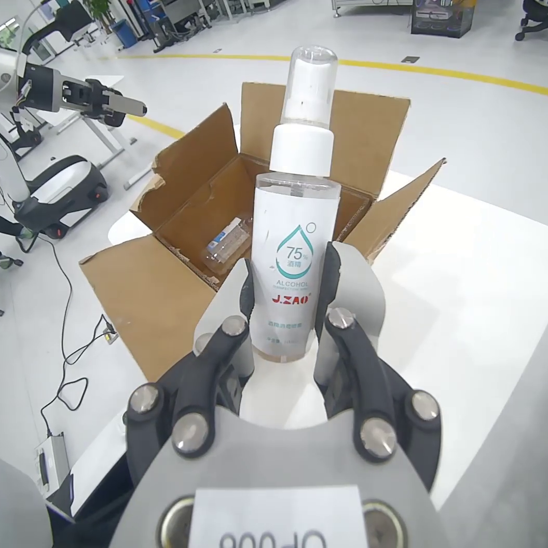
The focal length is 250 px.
Splitting the image down the middle, would the right piece hold less or more of the cardboard box at pixel (152, 284) than the left piece? Format: JSON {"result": "less"}
If you covered the right half of this photo with your hand, would most of the cardboard box at pixel (152, 284) still be visible? Format: JSON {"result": "yes"}
